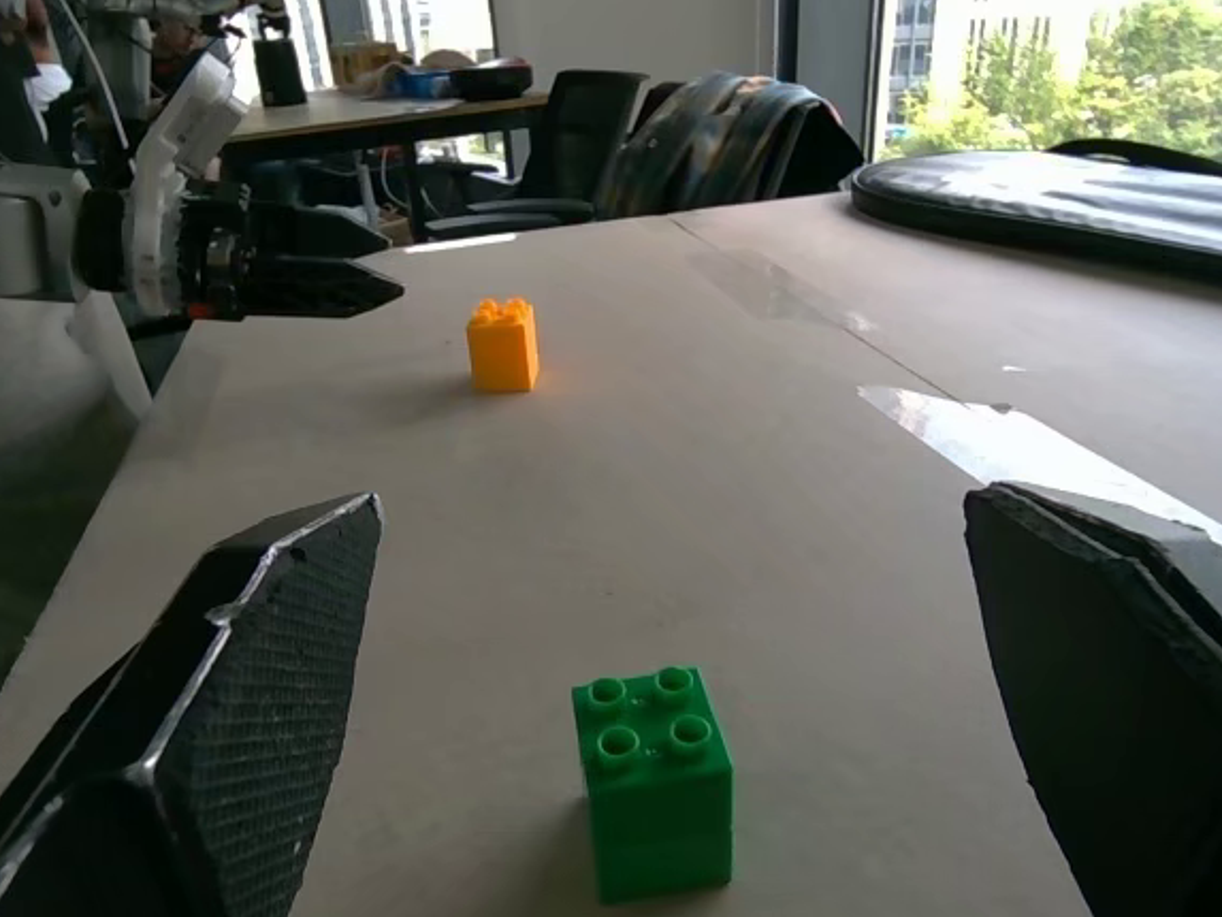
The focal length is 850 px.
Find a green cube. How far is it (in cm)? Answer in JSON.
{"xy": [653, 781], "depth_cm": 17.6}
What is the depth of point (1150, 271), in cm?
54.2
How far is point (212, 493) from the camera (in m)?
0.371
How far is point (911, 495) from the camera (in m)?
0.323
